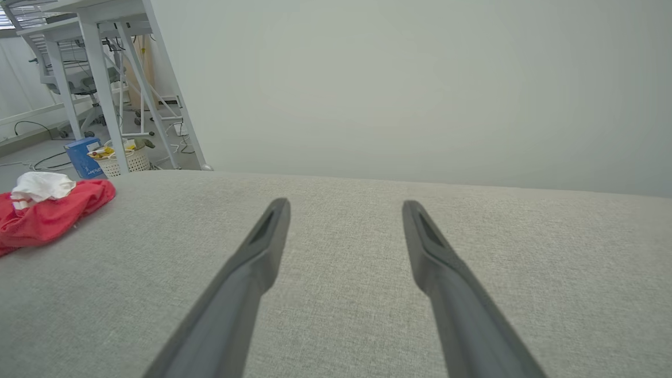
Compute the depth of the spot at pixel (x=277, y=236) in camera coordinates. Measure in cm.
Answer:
9.4
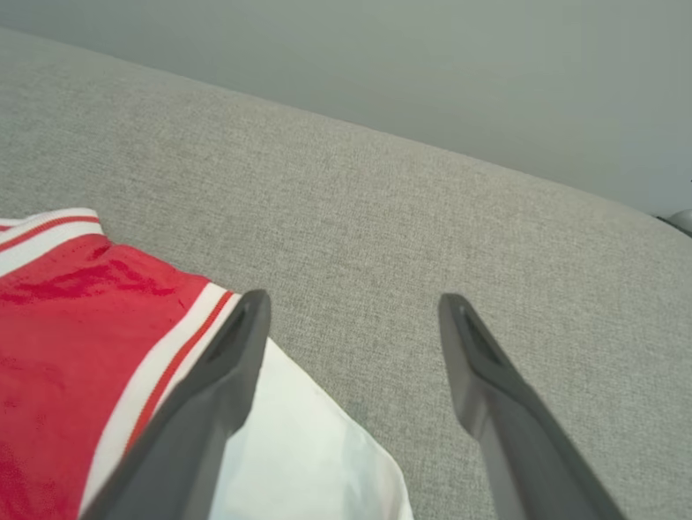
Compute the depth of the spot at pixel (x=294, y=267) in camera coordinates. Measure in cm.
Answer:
20.9
